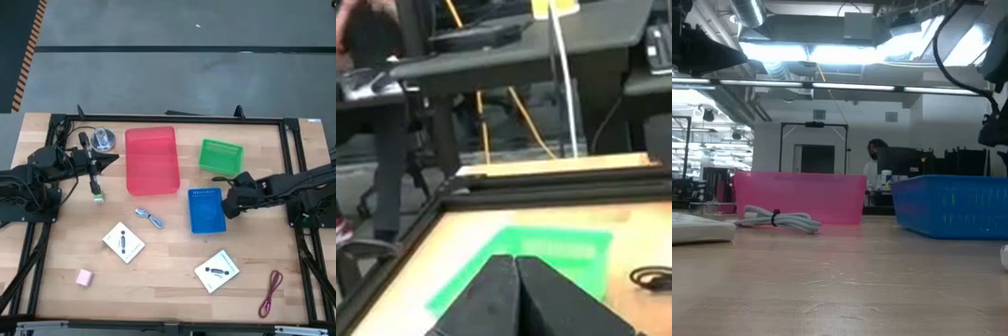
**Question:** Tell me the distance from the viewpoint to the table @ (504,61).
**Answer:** 107.8 cm.

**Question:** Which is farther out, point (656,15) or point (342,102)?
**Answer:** Point (342,102).

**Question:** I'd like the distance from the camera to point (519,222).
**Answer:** 73.5 cm.

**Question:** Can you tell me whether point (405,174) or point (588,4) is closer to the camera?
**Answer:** Point (588,4).

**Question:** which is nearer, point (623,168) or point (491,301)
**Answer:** Point (491,301).

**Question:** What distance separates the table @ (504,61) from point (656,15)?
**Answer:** 40.6 cm.

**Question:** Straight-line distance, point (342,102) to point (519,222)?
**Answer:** 161.5 cm.

